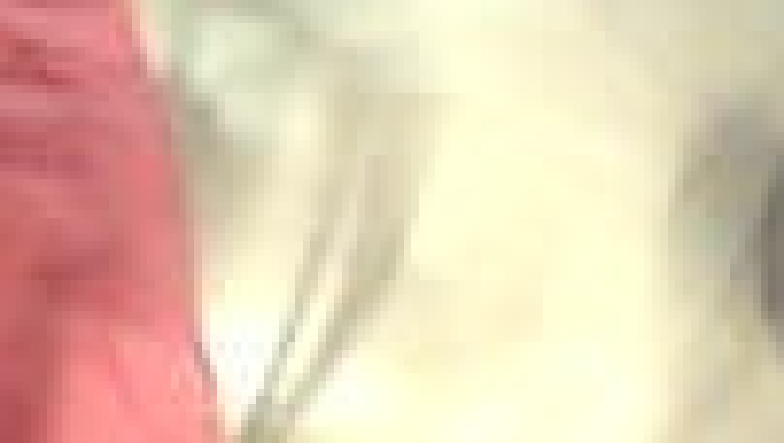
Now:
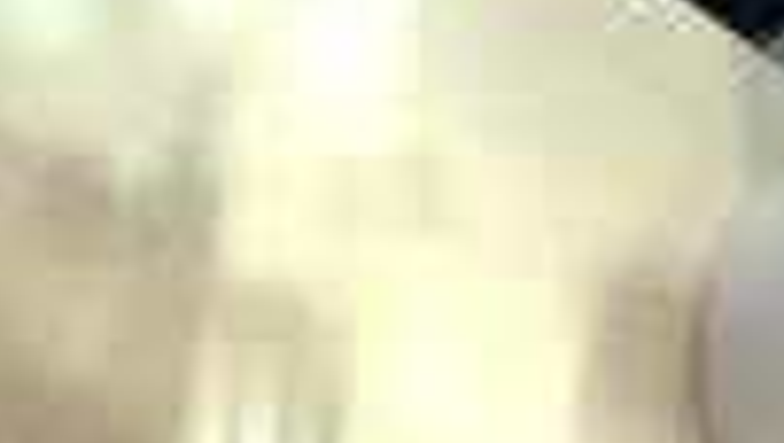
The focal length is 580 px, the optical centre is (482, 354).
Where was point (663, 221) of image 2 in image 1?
[762, 87]
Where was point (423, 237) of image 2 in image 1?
[563, 31]
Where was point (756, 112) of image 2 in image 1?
out of view
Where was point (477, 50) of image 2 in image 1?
out of view
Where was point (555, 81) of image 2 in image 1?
out of view
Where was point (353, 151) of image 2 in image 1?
out of view
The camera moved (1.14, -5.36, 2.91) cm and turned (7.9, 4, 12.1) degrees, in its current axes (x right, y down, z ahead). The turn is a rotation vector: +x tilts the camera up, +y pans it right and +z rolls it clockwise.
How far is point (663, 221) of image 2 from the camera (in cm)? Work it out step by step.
Same point in image 1: (762, 87)
Lens distortion: too large to triangulate
Estimated depth: about 22.0 cm
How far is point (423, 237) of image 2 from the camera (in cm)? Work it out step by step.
Same point in image 1: (563, 31)
Lens distortion: too large to triangulate
Estimated depth: about 17.5 cm
